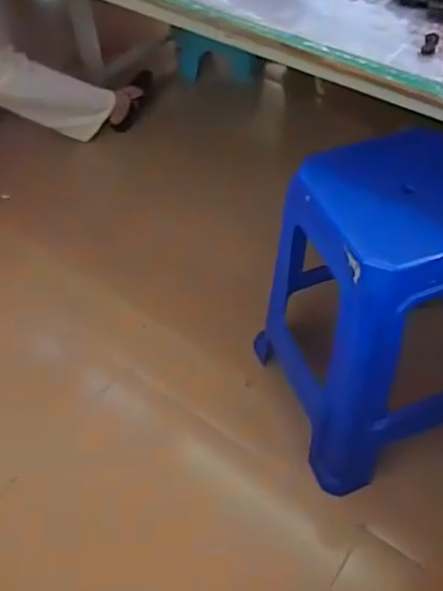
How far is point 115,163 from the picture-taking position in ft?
7.081

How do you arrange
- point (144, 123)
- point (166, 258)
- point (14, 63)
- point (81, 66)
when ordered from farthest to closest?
point (166, 258) → point (144, 123) → point (81, 66) → point (14, 63)

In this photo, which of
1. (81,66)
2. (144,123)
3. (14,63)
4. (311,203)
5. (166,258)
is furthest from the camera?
(166,258)

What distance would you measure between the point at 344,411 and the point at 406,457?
0.458ft

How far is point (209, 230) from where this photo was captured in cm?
248.7

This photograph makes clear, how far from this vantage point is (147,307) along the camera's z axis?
2.405 m

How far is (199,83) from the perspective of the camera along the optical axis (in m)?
2.168

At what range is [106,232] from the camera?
2242 mm

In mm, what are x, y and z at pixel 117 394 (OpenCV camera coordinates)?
(-379, 359, 2363)

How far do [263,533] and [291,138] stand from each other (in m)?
1.633

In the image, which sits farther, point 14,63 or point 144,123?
point 144,123

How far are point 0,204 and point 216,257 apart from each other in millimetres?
920

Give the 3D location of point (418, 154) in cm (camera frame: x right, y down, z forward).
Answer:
(33.7, -24.2, 102.1)

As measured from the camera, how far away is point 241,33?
0.983 metres

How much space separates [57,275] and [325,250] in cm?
135.8

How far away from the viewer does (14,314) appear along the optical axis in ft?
6.641

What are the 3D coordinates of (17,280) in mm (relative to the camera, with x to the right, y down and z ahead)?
(-643, -53, 2015)

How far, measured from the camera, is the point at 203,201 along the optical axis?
2427 mm

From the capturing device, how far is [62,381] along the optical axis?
219.1 centimetres

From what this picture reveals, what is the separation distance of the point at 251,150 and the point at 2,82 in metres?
1.076

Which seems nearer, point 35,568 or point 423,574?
point 423,574

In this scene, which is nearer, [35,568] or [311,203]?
[311,203]

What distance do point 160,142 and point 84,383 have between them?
35.41 inches
